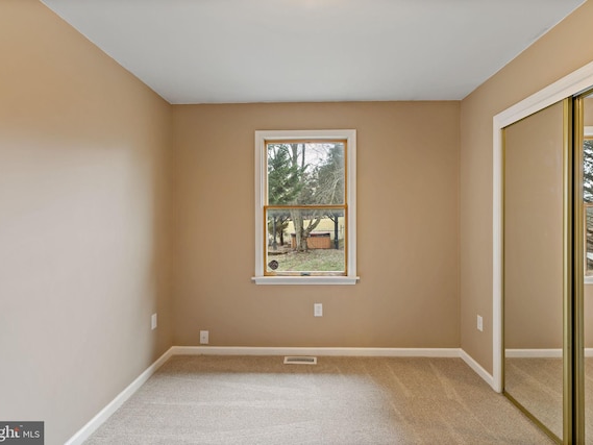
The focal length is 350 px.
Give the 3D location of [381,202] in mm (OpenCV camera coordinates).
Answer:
(850, -197, 3467)

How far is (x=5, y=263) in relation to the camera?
1.67 meters

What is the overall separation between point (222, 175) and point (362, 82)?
1590mm

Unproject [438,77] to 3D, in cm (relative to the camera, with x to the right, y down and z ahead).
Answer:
(117, -119, 286)

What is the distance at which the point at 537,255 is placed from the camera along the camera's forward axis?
7.43ft

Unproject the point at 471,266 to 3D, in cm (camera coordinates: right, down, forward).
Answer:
(161, 40, 319)

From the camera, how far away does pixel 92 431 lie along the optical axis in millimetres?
2273

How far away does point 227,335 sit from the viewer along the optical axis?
11.7 feet

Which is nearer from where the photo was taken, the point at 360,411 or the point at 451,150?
the point at 360,411

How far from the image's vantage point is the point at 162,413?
2494 millimetres

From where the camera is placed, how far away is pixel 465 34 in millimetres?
2202

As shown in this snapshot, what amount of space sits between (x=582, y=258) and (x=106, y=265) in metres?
2.96

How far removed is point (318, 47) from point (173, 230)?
2218 millimetres

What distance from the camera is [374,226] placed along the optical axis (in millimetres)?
3475

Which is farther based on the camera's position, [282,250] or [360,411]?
[282,250]

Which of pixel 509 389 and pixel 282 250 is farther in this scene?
pixel 282 250

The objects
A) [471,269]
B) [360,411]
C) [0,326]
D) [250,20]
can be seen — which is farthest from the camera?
[471,269]

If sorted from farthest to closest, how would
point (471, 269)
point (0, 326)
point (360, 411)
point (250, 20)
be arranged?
point (471, 269) > point (360, 411) > point (250, 20) > point (0, 326)

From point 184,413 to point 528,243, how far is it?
2653 mm

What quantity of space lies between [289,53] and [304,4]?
0.56 metres

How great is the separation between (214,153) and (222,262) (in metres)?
1.09

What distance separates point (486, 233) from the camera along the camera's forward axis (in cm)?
291

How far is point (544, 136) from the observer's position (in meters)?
2.19
